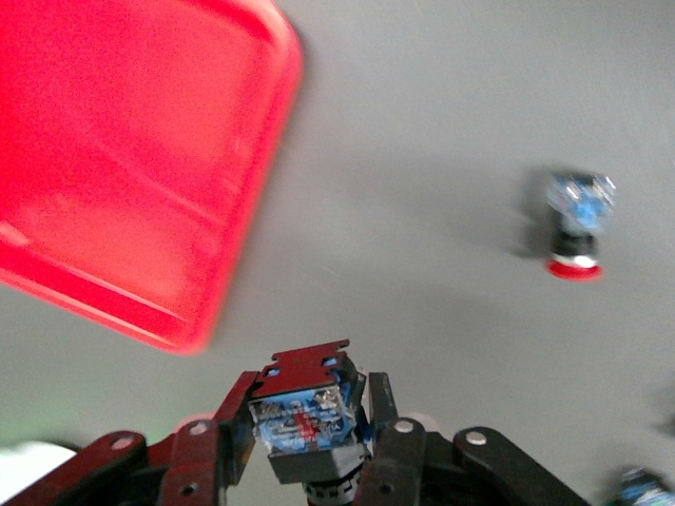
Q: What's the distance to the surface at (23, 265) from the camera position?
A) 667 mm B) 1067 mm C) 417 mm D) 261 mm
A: C) 417 mm
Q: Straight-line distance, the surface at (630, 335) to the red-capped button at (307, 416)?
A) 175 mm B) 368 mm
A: B) 368 mm
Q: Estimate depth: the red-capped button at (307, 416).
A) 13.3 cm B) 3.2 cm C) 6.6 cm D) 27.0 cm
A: A) 13.3 cm
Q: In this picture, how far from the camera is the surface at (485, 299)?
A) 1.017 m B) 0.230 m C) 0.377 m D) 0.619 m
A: C) 0.377 m
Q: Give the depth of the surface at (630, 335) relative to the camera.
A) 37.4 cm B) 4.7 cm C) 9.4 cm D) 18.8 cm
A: A) 37.4 cm
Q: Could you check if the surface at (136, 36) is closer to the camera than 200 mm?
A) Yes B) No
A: B) No
